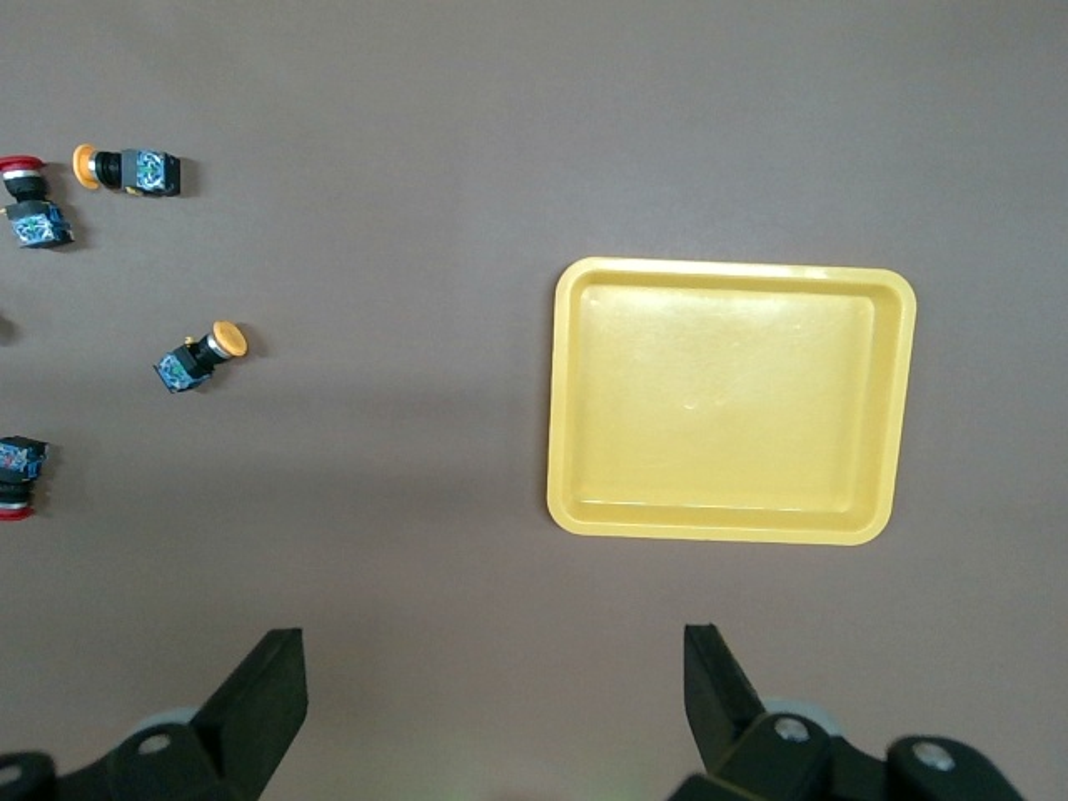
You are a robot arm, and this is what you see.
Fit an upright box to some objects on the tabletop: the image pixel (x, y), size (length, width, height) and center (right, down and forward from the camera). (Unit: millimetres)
yellow plastic tray: [691, 399], [331, 262, 26], [182, 3, 619] mm

